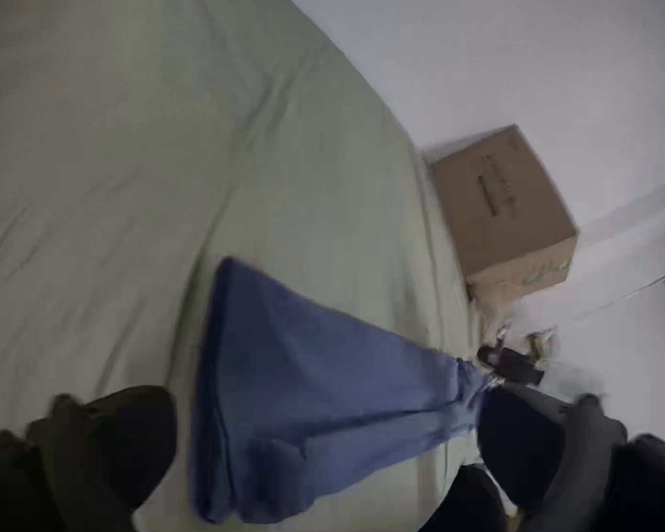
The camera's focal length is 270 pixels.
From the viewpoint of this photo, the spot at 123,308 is 4.2 inches away.
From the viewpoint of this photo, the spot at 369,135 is 21.3 inches away.
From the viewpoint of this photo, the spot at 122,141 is 4.9 inches away.
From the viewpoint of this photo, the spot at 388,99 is 35.0 inches away.
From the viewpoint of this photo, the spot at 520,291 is 42.5 inches away.
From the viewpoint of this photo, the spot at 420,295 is 18.0 inches away.
